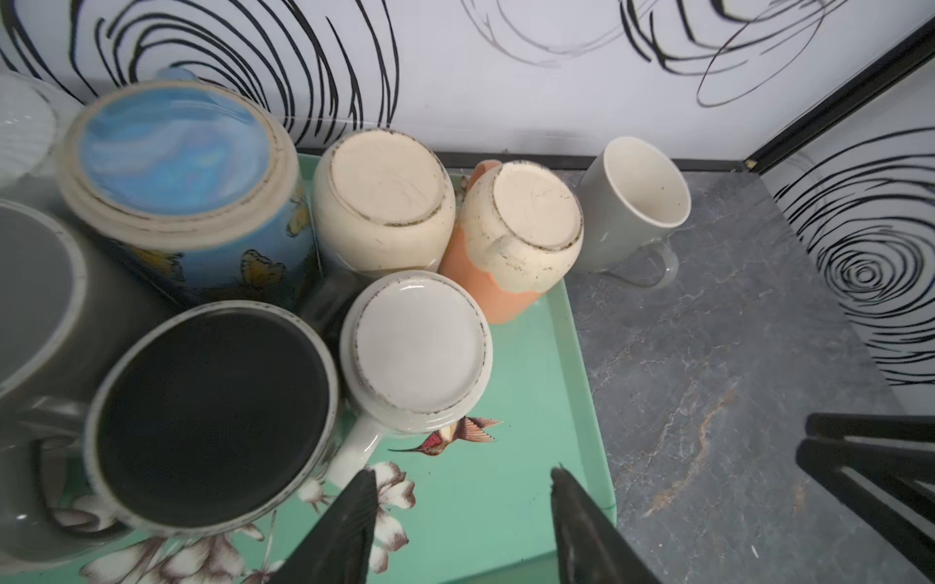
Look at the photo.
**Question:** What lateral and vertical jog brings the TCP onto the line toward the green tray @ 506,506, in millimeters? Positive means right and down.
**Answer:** [30, 140]

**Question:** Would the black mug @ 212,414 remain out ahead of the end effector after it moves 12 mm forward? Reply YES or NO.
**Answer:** YES

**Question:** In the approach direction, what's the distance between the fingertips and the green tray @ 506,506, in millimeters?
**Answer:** 81

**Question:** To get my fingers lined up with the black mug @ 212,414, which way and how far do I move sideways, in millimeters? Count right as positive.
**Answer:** -94

